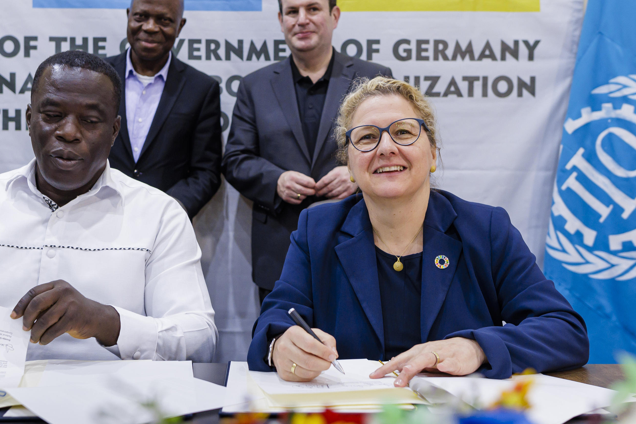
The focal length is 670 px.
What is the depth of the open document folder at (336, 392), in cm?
121.4
